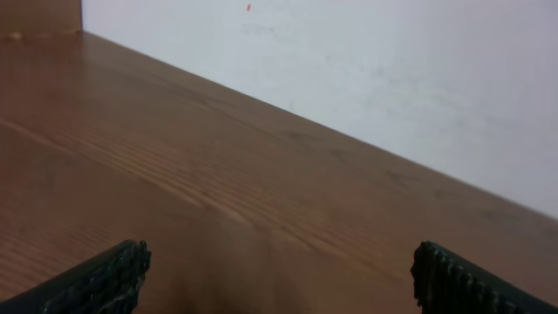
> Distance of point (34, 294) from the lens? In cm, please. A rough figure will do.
About 6 centimetres
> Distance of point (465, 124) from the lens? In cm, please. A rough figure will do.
About 55 centimetres
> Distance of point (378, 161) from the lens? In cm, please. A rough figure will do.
About 55 centimetres
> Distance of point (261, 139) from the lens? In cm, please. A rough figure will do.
About 48 centimetres
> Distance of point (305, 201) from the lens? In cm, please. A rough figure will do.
About 39 centimetres
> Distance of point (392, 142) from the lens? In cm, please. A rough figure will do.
About 60 centimetres
